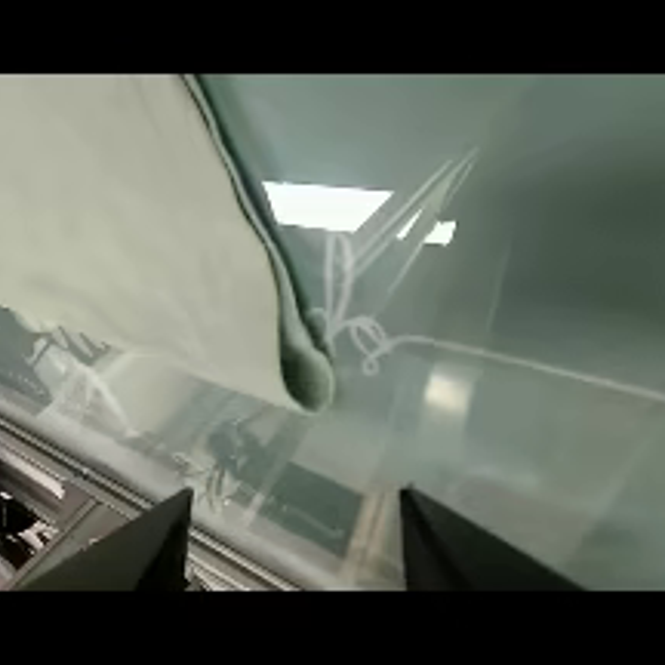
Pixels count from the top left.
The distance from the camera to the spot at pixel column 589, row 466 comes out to 0.170 metres.
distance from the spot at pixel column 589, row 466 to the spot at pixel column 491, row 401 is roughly 0.027 metres
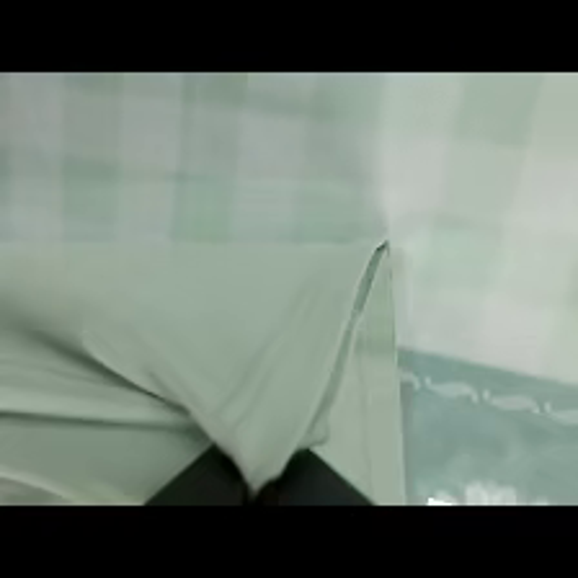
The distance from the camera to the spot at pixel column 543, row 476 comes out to 0.374 metres.
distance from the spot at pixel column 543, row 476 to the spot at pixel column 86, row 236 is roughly 0.336 metres
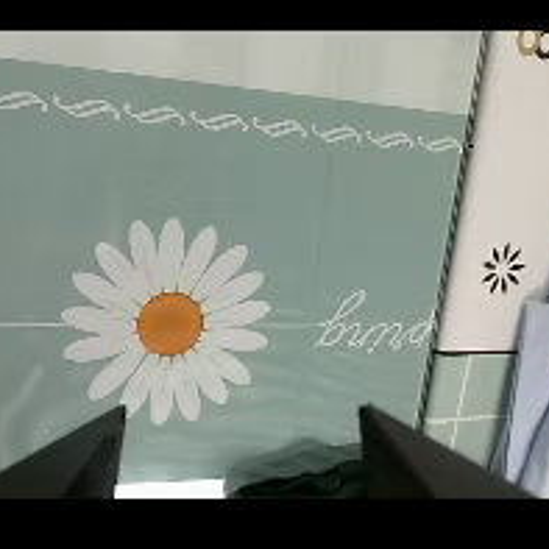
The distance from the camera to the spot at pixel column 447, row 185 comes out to 0.420 metres.
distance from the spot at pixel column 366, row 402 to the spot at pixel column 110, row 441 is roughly 0.287 metres
